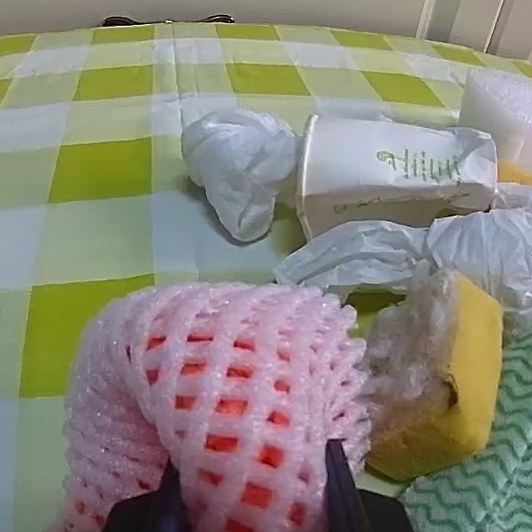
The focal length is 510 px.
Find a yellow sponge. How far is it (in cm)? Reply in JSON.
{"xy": [437, 352], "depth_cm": 14.7}
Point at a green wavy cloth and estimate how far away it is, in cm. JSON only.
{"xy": [525, 506], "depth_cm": 17.1}
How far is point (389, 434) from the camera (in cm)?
15.3
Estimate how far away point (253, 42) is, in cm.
39.7
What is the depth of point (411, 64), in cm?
41.2
